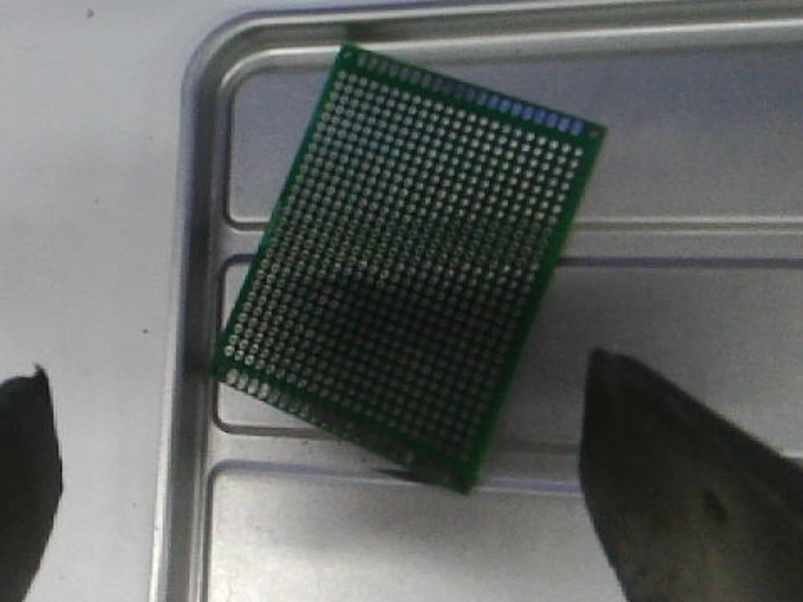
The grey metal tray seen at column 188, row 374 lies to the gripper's left.
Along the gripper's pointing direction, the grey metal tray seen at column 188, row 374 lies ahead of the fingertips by 58 millimeters.
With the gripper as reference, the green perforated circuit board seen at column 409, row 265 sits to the right.
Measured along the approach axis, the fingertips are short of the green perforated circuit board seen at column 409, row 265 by 63 millimeters.
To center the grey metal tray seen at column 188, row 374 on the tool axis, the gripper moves 29 millimeters left and 28 millimeters down.
